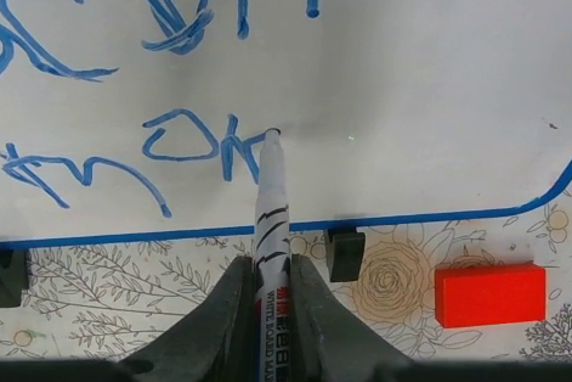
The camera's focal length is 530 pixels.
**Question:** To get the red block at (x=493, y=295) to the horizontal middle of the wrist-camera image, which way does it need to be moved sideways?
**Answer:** left

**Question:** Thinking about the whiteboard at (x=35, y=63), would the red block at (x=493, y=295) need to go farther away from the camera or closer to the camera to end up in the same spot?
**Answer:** closer

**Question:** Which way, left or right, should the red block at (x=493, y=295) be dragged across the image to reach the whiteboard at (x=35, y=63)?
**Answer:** left

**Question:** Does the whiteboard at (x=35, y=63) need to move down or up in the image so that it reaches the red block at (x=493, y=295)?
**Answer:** down

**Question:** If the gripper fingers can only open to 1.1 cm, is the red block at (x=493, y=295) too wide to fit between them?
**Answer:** yes

